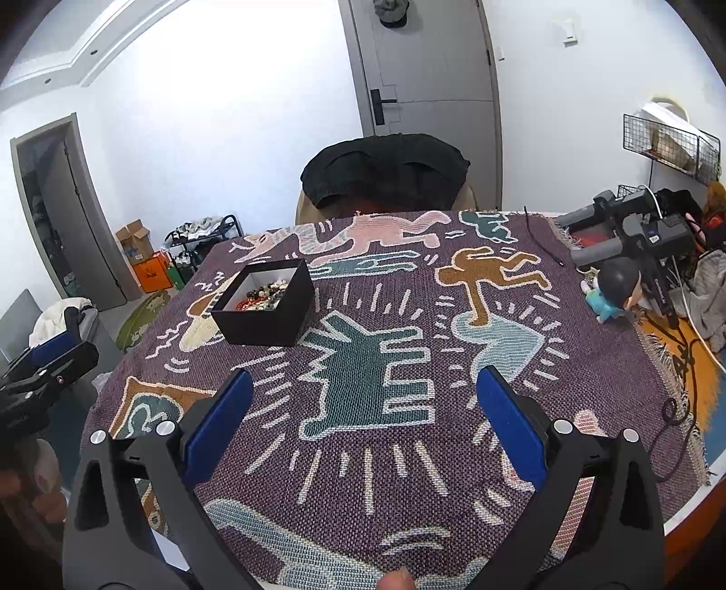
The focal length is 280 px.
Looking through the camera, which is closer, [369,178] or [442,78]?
[369,178]

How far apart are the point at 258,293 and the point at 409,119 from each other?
1.58m

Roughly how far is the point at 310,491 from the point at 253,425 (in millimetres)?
96

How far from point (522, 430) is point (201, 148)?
2219 mm

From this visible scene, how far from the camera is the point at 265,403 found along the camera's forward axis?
270mm

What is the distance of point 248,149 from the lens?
1609 mm

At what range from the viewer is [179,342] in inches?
14.62

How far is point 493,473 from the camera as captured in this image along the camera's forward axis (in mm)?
174

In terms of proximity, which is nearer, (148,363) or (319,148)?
(148,363)

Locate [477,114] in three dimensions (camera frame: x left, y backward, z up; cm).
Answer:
(-72.0, -139.8, 111.0)

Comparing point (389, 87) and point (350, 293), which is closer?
point (350, 293)

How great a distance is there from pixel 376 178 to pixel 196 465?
2.551 ft

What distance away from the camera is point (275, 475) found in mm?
201

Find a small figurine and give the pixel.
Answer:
[615, 291]

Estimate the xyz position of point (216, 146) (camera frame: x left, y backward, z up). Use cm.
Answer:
(103.6, -158.2, 101.5)

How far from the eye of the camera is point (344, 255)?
0.51 m

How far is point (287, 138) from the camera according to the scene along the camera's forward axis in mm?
1570

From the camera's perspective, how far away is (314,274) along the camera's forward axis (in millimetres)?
468
